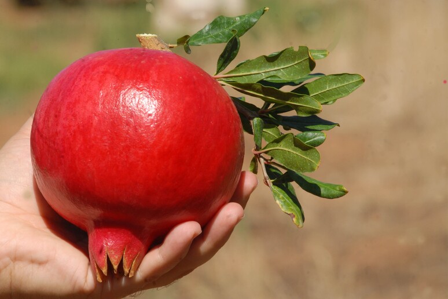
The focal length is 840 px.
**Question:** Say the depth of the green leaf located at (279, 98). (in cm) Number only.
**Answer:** 45.1

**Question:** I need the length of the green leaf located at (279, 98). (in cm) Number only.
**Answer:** 5.4

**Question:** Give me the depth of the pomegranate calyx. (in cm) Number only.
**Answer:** 41.6

